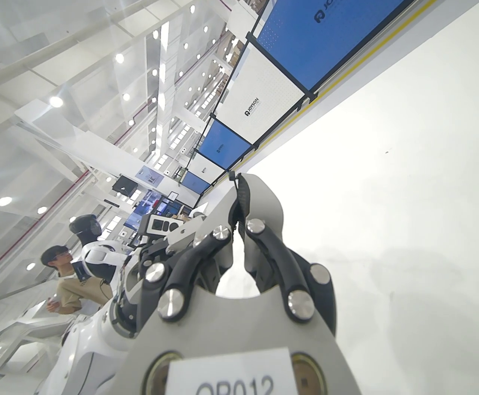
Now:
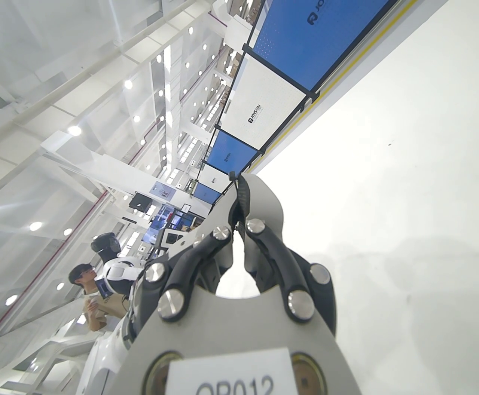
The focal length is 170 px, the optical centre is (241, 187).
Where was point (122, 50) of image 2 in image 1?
[115, 19]
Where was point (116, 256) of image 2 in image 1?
[96, 239]
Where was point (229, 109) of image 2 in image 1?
[227, 98]
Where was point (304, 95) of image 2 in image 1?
[302, 94]
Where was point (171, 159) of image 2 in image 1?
[161, 144]
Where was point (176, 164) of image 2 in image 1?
[165, 150]
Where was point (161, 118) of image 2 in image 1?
[153, 99]
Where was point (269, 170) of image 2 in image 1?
[264, 166]
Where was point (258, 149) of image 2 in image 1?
[252, 143]
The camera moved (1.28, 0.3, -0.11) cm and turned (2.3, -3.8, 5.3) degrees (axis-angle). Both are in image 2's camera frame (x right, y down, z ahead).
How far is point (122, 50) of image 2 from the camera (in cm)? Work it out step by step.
Match in image 1: (115, 19)
Lens distortion: too large to triangulate
Estimated depth ≈ 451.7 cm
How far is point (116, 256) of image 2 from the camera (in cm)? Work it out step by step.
Match in image 1: (96, 239)
Lens distortion: too large to triangulate
Estimated depth ≈ 146.2 cm
